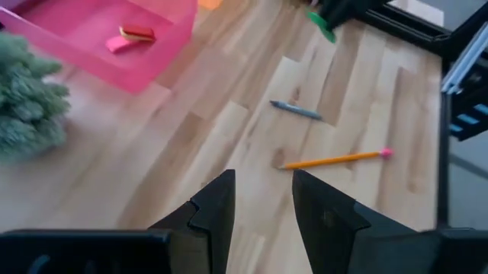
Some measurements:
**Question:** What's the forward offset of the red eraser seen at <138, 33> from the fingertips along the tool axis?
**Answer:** around 336 millimetres

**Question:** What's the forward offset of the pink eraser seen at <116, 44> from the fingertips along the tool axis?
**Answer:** around 328 millimetres

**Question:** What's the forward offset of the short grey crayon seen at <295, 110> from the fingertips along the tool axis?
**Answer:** around 301 millimetres

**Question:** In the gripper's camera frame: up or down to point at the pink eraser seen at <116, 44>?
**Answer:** up

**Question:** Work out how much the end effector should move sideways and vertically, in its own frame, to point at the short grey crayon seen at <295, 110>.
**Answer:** right by 70 millimetres, then down by 39 millimetres

